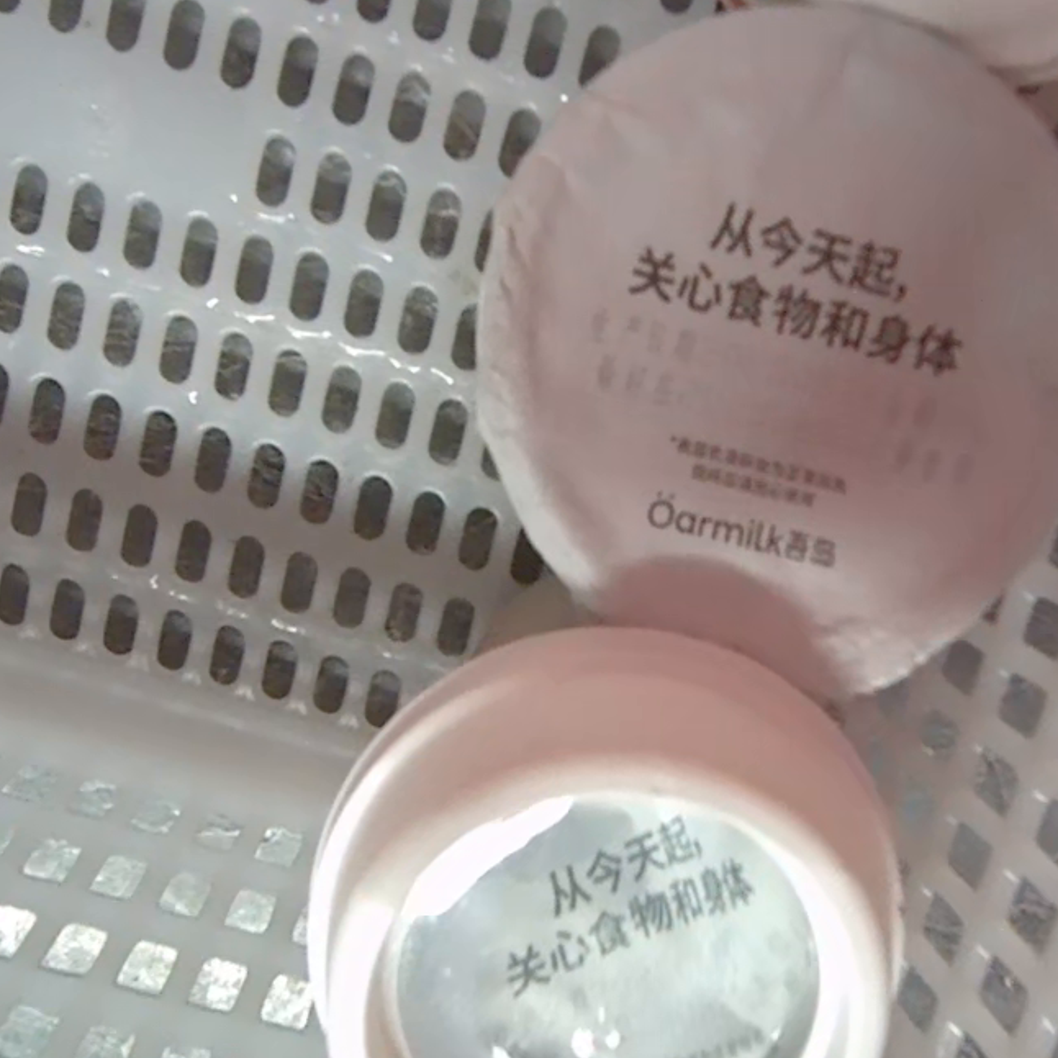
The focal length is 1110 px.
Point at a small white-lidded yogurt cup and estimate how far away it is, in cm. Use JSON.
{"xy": [600, 873], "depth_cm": 14.0}
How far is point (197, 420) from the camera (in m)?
0.19
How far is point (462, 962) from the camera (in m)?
0.14
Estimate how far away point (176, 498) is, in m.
0.19
